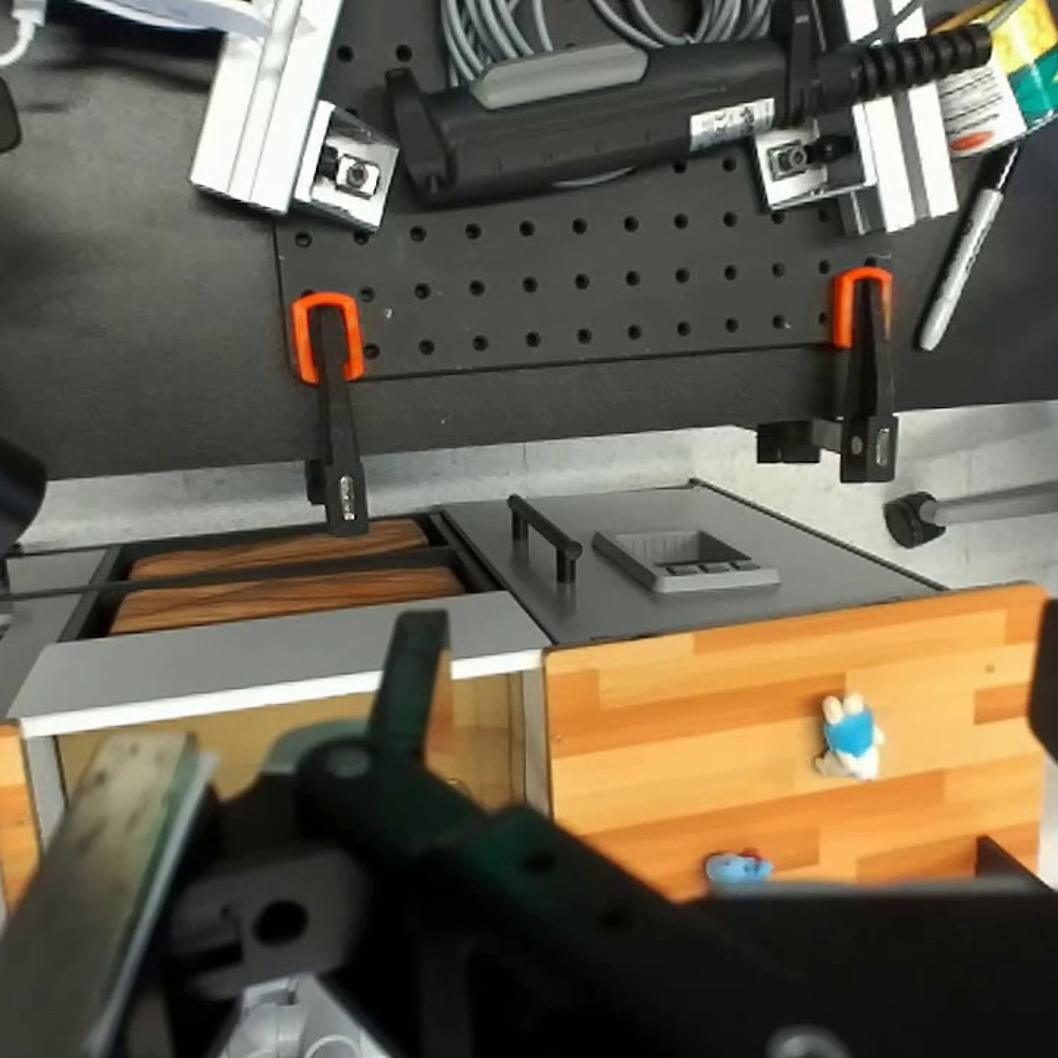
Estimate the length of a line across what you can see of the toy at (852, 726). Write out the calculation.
Actual size ≈ 6.2 cm
Edge pixels: (846, 775), (857, 694)
Size in the image = √((857 - 846)² + (775 - 694)²) = 82 px
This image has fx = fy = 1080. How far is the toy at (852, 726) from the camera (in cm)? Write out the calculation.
Distance from the camera = focal length × actual size / size in the image = 1080 × 6.2 / 82 = 81.7 cm
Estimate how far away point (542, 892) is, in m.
0.086
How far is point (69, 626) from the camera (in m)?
0.901
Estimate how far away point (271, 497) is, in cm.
124.1
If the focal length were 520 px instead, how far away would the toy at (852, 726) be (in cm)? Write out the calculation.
Distance from the camera = focal length × actual size / size in the image = 520 × 6.2 / 82 = 39.3 cm
